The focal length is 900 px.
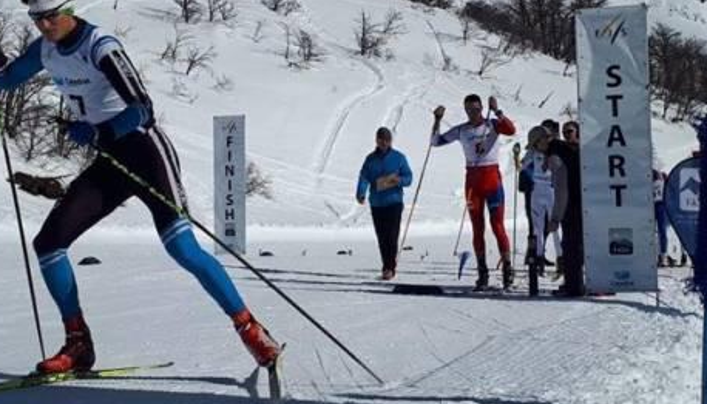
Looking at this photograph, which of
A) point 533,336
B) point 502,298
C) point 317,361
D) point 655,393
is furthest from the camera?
point 502,298

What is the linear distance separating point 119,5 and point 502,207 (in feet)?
89.6

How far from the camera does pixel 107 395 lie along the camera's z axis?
3.79 metres

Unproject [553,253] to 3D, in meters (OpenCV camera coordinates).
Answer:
(3.65, 0.94, 16.73)

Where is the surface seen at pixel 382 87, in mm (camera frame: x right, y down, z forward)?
(1082, -4412, 34288)

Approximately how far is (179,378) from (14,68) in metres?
1.68

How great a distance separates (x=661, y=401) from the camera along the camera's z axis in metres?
3.73

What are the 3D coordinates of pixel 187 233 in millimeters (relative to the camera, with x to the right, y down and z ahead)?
(-720, 137, 3853)

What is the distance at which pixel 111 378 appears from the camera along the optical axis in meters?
4.16

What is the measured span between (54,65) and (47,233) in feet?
2.51

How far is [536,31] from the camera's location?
55.2 meters

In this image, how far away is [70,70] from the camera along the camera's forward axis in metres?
3.94

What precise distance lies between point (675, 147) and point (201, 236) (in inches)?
1220

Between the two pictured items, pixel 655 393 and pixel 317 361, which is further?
pixel 317 361

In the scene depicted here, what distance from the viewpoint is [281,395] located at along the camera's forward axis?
3597mm

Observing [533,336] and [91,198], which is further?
[533,336]

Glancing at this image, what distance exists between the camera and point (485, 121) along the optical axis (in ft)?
29.8

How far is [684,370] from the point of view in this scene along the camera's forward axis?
4.49m

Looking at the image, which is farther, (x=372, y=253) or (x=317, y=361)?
(x=372, y=253)

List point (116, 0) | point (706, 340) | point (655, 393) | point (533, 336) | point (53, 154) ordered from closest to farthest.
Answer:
point (706, 340)
point (655, 393)
point (533, 336)
point (53, 154)
point (116, 0)

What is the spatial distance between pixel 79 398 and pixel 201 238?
11.4 m

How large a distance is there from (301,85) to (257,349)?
28.8 meters

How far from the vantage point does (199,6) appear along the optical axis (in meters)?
35.1
